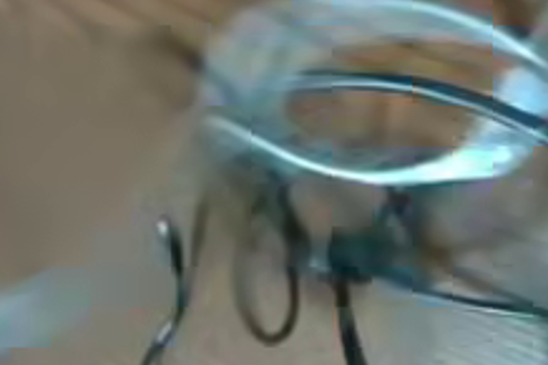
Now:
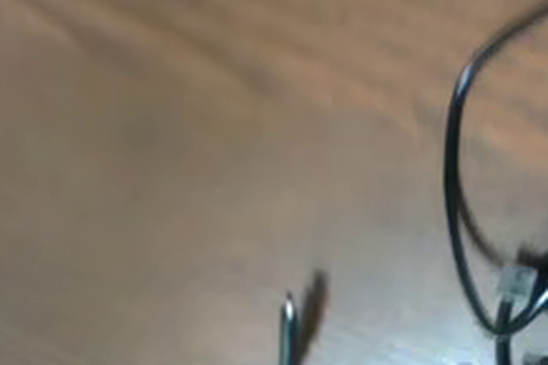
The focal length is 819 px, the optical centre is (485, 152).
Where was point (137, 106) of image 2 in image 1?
[118, 84]
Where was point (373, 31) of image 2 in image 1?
[265, 8]
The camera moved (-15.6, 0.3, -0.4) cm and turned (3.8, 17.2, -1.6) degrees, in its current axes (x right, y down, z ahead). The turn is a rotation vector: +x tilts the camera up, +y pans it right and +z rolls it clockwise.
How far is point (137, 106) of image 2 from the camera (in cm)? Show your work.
Match in image 1: (118, 84)
Lens distortion: small
Corrected for the turn = (118, 84) rotated by (-3.8, -17.2, 1.6) degrees = (-231, 114)
Shift in x = -231 − 137 = -368 px
Pixels from centre = -231 − 485 = -716 px
Depth = (focal length × move right − pixels from centre × move ahead) ÷ shift = (819 × (-15.6) − (-716) × (-0.4)) ÷ (-368) = (-12776.4 − 286.4) ÷ (-368) = -13062.8 ÷ (-368) = 35.5 cm
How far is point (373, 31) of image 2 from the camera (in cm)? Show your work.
Match in image 1: (265, 8)
Lens distortion: small
Corrected for the turn = (265, 8) rotated by (-3.8, -17.2, 1.6) degrees = (-23, 37)
Shift in x = -23 − 373 = -396 px
Pixels from centre = -23 − 485 = -508 px
Depth = (focal length × move right − pixels from centre × move ahead) ÷ shift = (819 × (-15.6) − (-508) × (-0.4)) ÷ (-396) = (-12776.4 − 203.2) ÷ (-396) = -12979.6 ÷ (-396) = 32.8 cm
